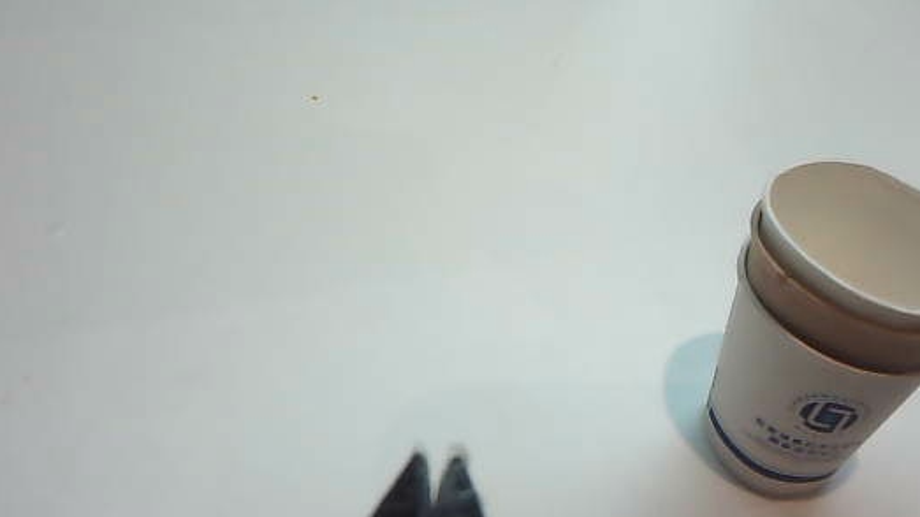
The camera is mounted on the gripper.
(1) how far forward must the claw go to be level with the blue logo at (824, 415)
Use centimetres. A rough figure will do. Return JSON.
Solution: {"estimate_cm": 13}
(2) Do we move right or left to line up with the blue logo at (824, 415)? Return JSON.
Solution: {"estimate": "right"}
